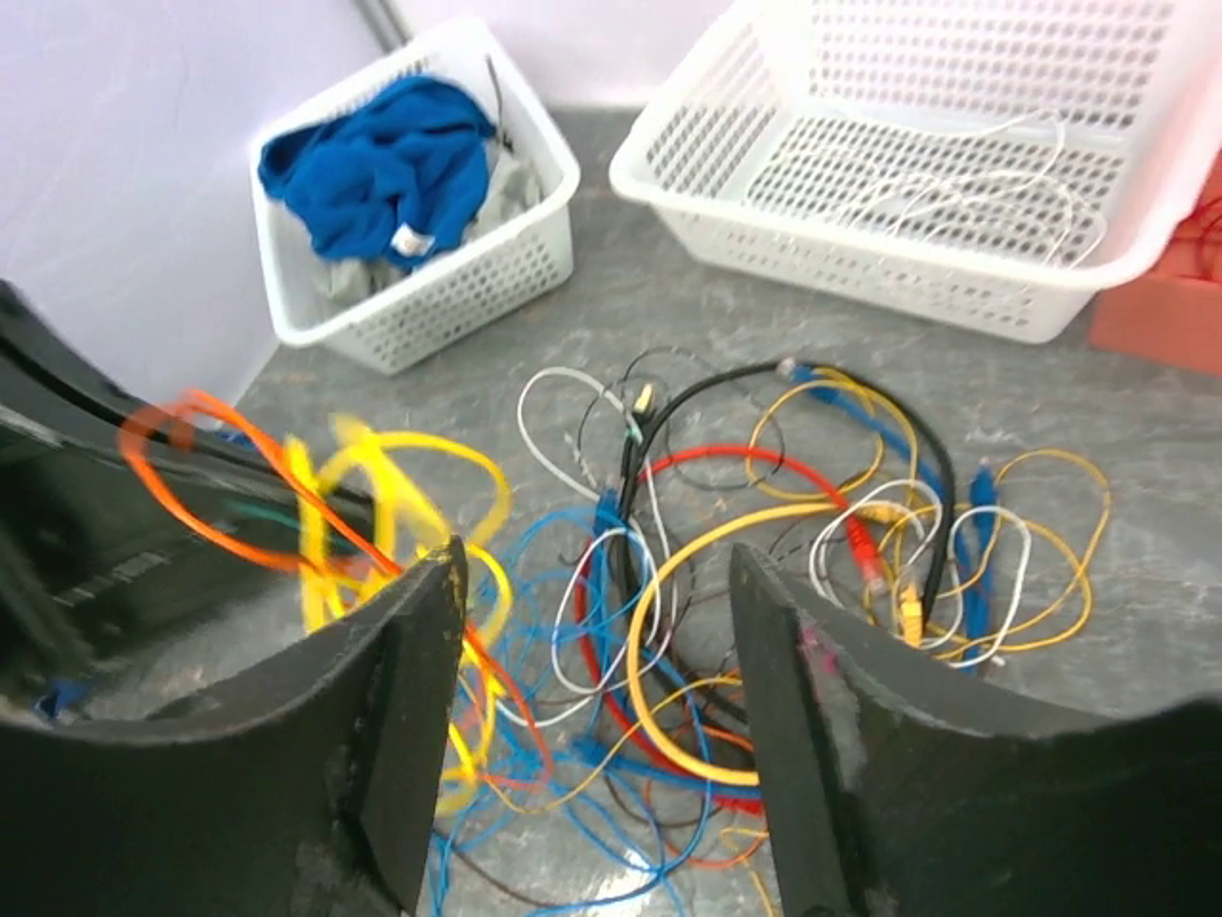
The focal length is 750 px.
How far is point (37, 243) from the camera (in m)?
0.609
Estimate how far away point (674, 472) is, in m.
0.517
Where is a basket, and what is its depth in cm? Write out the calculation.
Position in the image: (499, 272)
Opposite edges: (266, 284), (553, 124)
Span in the image = sqrt((553 - 266)**2 + (284 - 124)**2) = 329 px
Physical span ~ 26.6 cm
Distance = focal length * physical span / span in the image = 750 * 26.6 / 329 = 60.6 cm
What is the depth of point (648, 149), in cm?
55.7
